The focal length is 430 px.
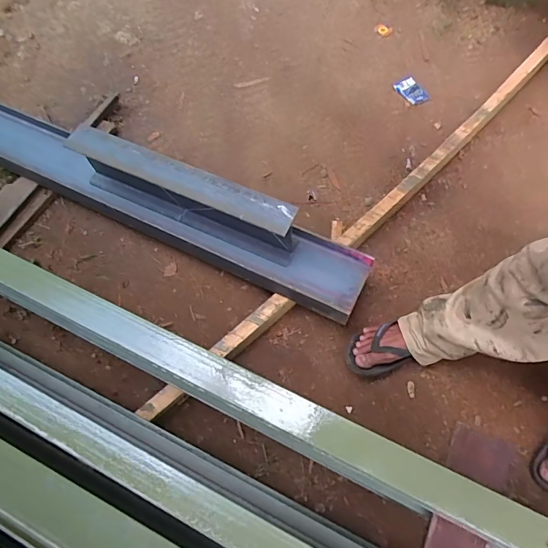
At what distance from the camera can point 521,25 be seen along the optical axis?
59.57 inches

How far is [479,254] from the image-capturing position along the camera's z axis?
1.098m

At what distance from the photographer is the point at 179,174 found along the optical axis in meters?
0.943

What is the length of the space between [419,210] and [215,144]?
62.6cm

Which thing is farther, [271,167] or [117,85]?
[117,85]

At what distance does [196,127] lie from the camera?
131.6 centimetres

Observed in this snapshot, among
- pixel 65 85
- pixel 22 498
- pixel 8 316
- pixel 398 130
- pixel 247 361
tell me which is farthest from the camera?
pixel 65 85

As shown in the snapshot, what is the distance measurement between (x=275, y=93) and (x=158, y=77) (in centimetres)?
38.9

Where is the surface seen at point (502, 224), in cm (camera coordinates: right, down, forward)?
(60.9, -13.2, 113.8)

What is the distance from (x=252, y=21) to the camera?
150.8cm

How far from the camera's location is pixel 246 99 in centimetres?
137.2

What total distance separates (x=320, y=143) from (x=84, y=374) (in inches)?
35.76

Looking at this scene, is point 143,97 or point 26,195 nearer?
point 26,195

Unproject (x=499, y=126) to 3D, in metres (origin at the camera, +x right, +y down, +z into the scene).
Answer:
(0.676, -0.441, 1.279)

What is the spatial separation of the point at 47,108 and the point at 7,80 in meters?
0.203

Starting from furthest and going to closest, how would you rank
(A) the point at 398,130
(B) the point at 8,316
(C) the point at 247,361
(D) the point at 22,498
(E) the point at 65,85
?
(E) the point at 65,85 > (A) the point at 398,130 > (B) the point at 8,316 > (C) the point at 247,361 > (D) the point at 22,498

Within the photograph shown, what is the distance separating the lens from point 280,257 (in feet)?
3.248

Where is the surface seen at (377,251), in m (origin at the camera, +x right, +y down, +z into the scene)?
(0.272, -0.059, 1.121)

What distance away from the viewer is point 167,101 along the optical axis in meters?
1.354

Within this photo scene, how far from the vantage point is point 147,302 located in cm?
108.9

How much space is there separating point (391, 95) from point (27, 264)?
1144 mm

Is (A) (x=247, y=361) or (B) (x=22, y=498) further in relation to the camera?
(A) (x=247, y=361)

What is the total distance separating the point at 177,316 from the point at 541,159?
1127mm
